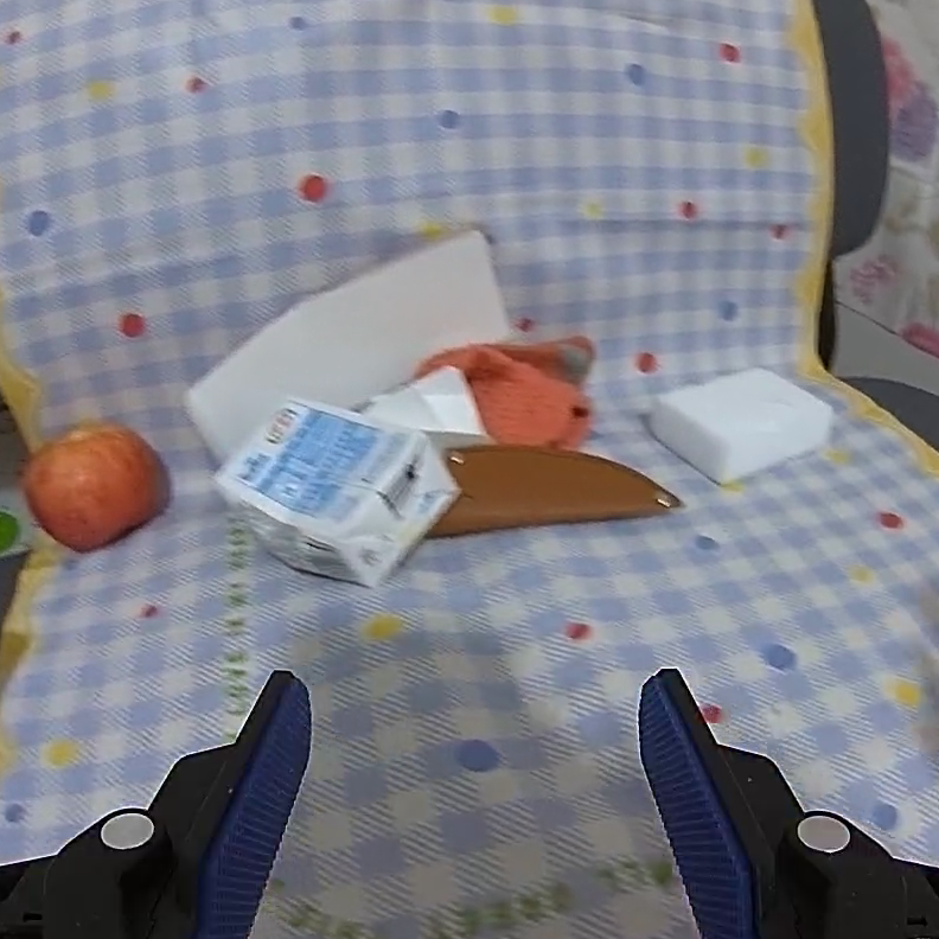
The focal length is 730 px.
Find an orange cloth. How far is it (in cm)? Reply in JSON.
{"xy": [525, 391], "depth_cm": 41.1}
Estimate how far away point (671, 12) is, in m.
0.397
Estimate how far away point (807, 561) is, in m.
0.347
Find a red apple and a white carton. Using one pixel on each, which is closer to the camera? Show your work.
Red apple: pixel (97, 483), depth ≈ 36.8 cm
White carton: pixel (342, 493), depth ≈ 32.2 cm
Comparison: 32.2 < 36.8
Answer: white carton
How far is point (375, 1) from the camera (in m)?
0.343
